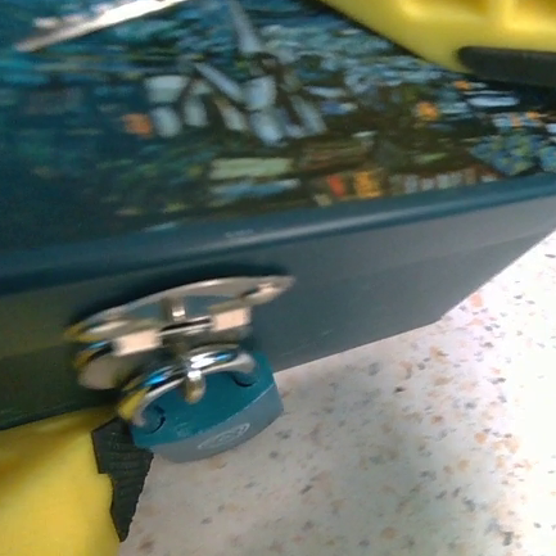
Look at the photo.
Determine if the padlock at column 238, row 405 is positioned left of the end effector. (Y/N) Y
